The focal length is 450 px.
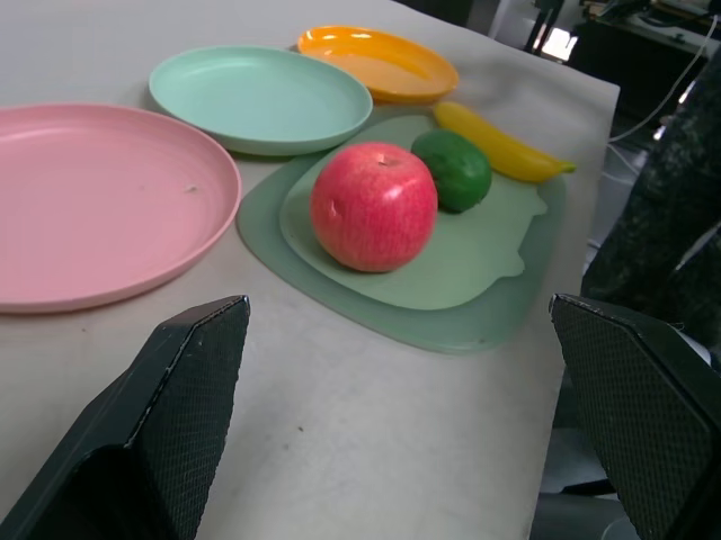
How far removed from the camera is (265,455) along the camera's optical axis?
0.628ft

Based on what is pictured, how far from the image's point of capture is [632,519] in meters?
0.072

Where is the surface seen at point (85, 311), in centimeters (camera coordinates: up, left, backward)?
(-2.1, 14.0, -22.2)

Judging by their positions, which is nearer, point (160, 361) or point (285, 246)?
point (160, 361)

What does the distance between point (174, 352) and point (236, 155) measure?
30.5 centimetres

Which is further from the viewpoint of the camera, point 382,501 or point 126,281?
point 126,281

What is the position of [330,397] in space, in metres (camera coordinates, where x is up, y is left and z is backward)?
(-0.062, 0.015, -0.217)

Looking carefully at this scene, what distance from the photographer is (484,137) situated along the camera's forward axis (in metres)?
0.404

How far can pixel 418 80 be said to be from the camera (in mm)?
537

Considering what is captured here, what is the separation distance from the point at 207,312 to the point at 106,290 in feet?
0.527

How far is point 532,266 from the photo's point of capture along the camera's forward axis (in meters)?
0.320

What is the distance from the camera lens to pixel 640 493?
0.070 m

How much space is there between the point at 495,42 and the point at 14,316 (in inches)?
30.95

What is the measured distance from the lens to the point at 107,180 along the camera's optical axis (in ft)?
0.955

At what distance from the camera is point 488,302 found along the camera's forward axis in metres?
0.283

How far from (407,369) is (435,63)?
17.35 inches

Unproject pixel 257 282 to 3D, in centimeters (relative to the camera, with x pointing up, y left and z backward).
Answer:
(-0.7, 6.1, -25.9)

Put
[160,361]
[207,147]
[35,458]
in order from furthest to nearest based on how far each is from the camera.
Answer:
[207,147] > [35,458] > [160,361]

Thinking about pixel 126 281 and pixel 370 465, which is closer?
pixel 370 465

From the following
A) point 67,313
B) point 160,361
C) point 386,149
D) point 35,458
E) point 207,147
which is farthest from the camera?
point 207,147

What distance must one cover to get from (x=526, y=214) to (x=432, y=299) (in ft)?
0.481

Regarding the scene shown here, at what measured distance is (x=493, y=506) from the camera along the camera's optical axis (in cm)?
19.7

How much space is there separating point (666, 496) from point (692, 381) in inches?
0.70
